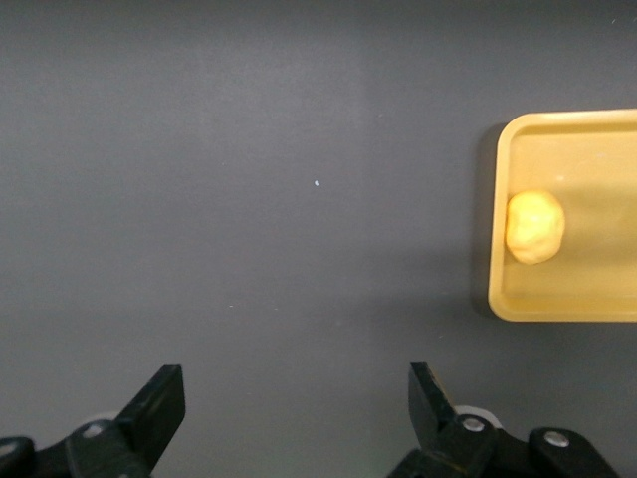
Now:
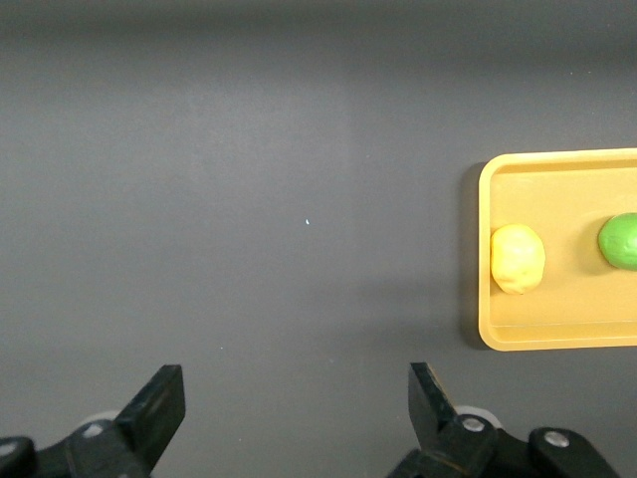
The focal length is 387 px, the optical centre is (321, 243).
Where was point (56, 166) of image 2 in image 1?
[69, 123]
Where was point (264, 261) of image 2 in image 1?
[272, 222]
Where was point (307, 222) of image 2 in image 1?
[316, 183]
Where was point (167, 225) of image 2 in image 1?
[177, 184]
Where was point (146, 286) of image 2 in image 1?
[158, 244]
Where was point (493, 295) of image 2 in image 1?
[506, 264]
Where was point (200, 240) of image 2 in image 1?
[210, 200]
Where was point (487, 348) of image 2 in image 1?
[496, 318]
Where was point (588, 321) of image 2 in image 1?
[607, 293]
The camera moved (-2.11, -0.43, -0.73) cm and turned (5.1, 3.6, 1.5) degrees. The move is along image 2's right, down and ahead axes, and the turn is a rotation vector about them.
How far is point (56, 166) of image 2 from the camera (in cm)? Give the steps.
Match in image 1: (69, 123)
Lens distortion: small
Without the rotation = (69, 123) rotated by (-5.1, -3.6, -1.5) degrees = (37, 162)
Disparity in x = 37 - 56 = -19 px
Pixels from centre = 37 - 321 = -284 px
Depth = (focal length * move right - pixels from centre * move ahead) / disparity = (387 * (-2.11) - (-284) * (-0.73)) / (-19) = (-816.57 - 207.32) / (-19) = -1023.89 / (-19) = 53.9 cm
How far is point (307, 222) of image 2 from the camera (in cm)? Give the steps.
Match in image 1: (316, 183)
Lens distortion: small
Without the rotation = (316, 183) rotated by (-5.1, -3.6, -1.5) degrees = (291, 218)
Disparity in x = 291 - 307 = -16 px
Pixels from centre = 291 - 321 = -30 px
Depth = (focal length * move right - pixels from centre * move ahead) / disparity = (387 * (-2.11) - (-30) * (-0.73)) / (-16) = (-816.57 - 21.9) / (-16) = -838.47 / (-16) = 52.4 cm
